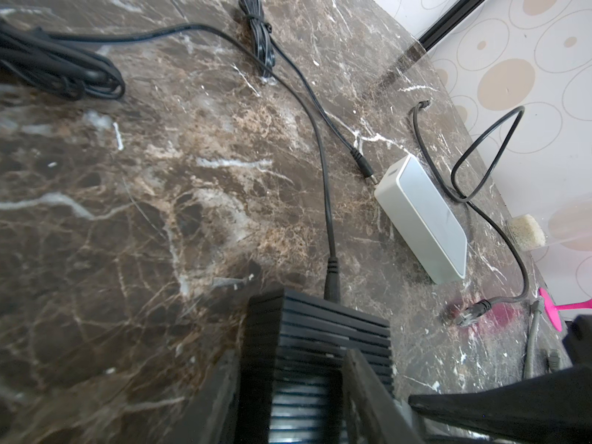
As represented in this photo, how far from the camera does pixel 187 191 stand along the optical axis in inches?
4.46

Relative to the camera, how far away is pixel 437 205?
239mm

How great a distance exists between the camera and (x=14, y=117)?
8.3 cm

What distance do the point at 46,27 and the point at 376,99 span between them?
294 millimetres

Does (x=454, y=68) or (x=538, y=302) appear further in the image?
(x=454, y=68)

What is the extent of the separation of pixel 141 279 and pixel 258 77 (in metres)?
0.145

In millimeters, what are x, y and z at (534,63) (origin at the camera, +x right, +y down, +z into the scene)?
(525, -327, 561)

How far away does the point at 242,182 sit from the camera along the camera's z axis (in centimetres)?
13.4

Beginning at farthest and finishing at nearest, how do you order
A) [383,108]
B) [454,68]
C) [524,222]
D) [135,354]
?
[454,68] > [524,222] > [383,108] > [135,354]

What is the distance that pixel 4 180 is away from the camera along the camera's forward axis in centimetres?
7.6

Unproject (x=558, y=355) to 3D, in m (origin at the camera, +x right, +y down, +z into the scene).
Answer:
(0.388, 0.185, 0.378)

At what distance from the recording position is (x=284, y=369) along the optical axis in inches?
3.30

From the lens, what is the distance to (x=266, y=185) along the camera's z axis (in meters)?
0.144

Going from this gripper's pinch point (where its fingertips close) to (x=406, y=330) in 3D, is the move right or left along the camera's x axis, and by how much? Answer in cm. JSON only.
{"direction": "right", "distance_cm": 8.1}

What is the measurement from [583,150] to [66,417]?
32.28 inches

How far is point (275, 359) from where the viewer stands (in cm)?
8.4

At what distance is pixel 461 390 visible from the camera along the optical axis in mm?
196

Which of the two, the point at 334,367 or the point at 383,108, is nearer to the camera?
the point at 334,367

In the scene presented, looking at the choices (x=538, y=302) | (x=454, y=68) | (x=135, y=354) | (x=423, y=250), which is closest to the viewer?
(x=135, y=354)

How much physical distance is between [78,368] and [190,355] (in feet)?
0.106

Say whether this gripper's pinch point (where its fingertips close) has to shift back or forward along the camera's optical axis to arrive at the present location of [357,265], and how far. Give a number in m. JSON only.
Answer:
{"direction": "forward", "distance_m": 0.076}

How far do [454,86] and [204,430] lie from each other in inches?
33.21

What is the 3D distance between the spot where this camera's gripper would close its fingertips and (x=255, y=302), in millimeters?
25

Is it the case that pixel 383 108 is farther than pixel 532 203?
No

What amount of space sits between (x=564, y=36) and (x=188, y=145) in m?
0.797

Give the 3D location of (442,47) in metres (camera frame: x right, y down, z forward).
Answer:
(0.393, -0.438, 0.678)

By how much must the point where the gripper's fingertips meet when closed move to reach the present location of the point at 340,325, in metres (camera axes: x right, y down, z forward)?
(0.021, -0.010, 0.011)
